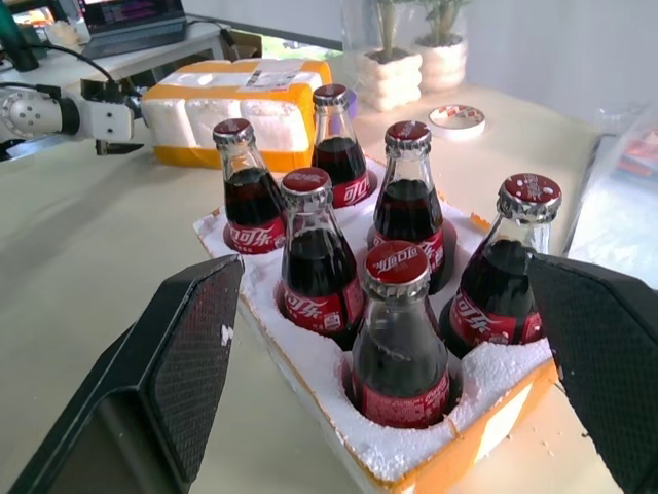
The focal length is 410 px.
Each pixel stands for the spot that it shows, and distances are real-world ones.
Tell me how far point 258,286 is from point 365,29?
1.631 ft

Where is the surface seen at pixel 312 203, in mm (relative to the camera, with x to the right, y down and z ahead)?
(-6, -23, 218)

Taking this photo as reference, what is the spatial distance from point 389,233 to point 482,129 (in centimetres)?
38.2

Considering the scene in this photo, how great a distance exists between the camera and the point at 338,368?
226 mm

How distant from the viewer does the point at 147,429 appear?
0.060m

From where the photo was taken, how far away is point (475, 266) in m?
0.223

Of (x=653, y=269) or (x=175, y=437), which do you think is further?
(x=653, y=269)

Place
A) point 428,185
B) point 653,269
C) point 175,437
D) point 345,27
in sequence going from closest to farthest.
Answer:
point 175,437, point 428,185, point 653,269, point 345,27

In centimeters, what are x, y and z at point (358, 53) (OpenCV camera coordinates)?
(5.6, -30.4, 63.7)

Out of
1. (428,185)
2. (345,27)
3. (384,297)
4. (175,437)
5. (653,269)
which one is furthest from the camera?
(345,27)

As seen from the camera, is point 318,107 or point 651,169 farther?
point 651,169

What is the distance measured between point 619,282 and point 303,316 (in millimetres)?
199

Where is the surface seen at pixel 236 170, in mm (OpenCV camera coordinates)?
(-62, -54, 291)

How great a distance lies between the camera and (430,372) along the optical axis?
0.635 ft

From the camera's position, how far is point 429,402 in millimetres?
199

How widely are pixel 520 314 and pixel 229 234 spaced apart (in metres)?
0.215

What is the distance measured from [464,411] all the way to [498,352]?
3.9 cm

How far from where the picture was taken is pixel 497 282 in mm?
216

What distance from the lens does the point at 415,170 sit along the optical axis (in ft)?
0.842

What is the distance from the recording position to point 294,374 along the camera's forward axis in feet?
0.774

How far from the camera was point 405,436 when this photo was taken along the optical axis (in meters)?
0.190

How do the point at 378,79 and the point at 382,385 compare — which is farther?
the point at 378,79

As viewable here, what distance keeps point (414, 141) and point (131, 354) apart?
0.710 feet
